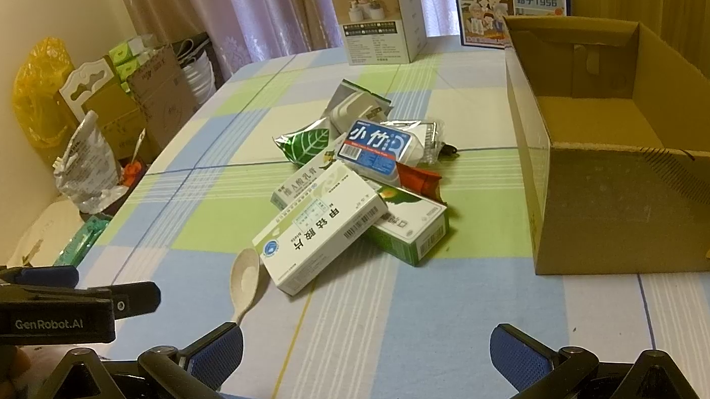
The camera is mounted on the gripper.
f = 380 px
The estimate for the length of the small white box near [338, 206] is 4.7 in.
Along the camera's viewing axis, the small white box near [338, 206] is 13.2 in out.
